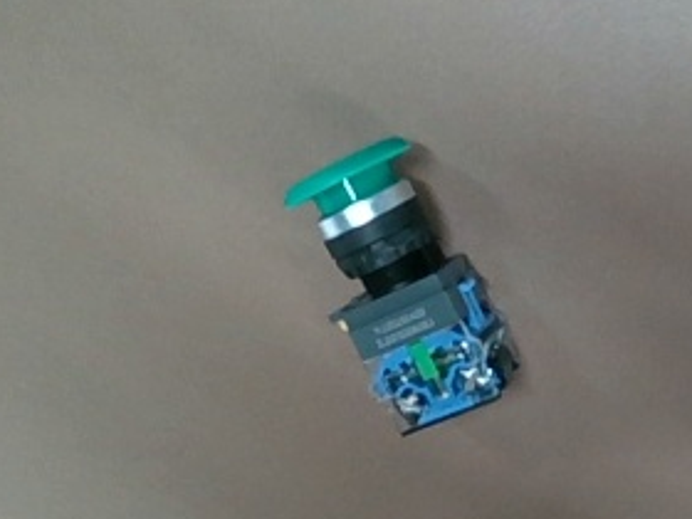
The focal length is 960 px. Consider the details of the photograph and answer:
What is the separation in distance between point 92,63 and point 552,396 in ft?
0.575

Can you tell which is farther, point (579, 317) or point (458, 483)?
point (458, 483)

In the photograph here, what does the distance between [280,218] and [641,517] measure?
0.144 metres

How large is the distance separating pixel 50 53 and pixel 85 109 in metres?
0.020

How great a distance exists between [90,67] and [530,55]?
0.457ft

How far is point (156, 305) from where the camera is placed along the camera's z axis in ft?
1.077

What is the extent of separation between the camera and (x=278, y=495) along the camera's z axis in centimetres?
32.4

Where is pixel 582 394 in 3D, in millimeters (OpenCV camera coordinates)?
(70, 40, 278)

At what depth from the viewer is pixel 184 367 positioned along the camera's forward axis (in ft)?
1.079

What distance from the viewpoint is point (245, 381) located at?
1.054ft

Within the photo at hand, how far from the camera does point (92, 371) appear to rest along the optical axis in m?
0.343

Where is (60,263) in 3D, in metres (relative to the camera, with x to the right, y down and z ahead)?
(-0.092, 0.002, 0.339)

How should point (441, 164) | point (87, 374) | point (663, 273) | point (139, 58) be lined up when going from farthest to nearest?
point (87, 374)
point (139, 58)
point (441, 164)
point (663, 273)

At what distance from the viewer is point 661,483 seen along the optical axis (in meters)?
0.273

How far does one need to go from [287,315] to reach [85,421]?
0.089m

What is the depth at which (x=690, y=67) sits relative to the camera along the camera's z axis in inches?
9.88

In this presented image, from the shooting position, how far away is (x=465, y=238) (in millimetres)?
284

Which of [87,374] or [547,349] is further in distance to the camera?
[87,374]

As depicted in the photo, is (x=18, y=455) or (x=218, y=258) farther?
(x=18, y=455)

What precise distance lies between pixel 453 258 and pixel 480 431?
56 mm

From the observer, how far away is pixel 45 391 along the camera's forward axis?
352 millimetres

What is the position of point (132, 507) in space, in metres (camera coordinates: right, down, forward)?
(-0.073, 0.087, 0.348)

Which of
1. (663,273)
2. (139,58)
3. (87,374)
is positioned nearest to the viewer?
(663,273)
